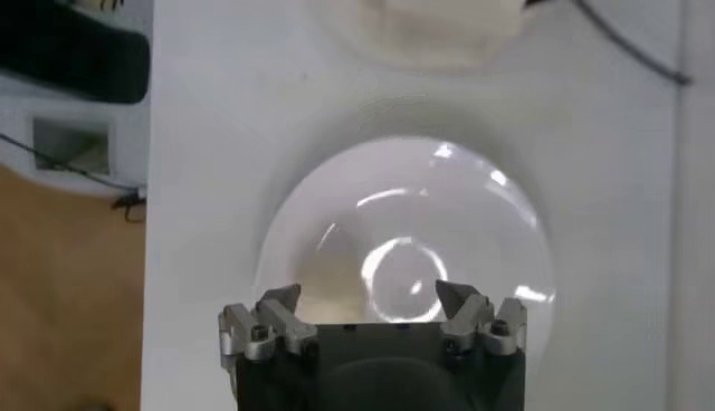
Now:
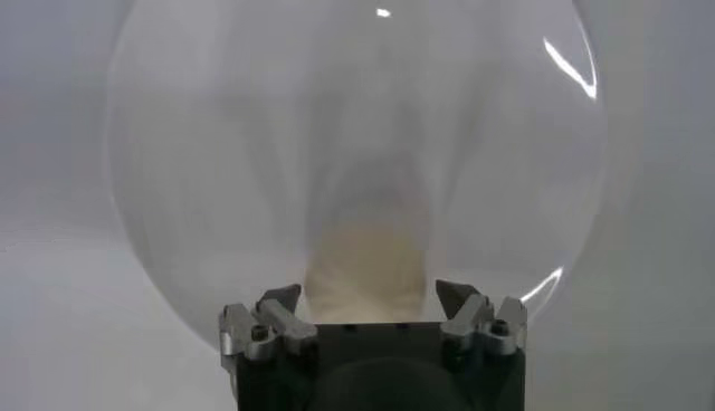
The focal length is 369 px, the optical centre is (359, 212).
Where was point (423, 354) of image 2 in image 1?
on the gripper
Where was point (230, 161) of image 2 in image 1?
[318, 297]
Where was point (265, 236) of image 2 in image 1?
hidden
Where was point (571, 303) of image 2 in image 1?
[543, 388]
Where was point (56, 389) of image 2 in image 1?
out of view
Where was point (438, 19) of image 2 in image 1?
[444, 209]
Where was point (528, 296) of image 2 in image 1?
hidden
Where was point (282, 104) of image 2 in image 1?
[349, 262]
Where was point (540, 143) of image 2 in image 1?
[513, 282]
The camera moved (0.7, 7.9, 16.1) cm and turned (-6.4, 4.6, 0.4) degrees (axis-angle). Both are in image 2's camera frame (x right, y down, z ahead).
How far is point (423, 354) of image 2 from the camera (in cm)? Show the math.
Same point in image 1: it moves with the camera, so can't triangulate
Depth by eye: about 14.8 cm
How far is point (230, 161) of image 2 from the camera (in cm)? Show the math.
Same point in image 1: (318, 297)
Lens distortion: small
With the camera's turn undone = (318, 297) rotated by (6.4, -4.6, -0.4) degrees = (289, 256)
Shift in y = 256 - 161 = 95 px
Pixels from centre = 256 - 212 = 44 px
Depth = (focal length * move down - pixels from centre * move ahead) / shift = (369 * 7.9 - 44 * 16.1) / 95 = (2915.1 - 708.4) / 95 = 2206.7 / 95 = 23.2 cm
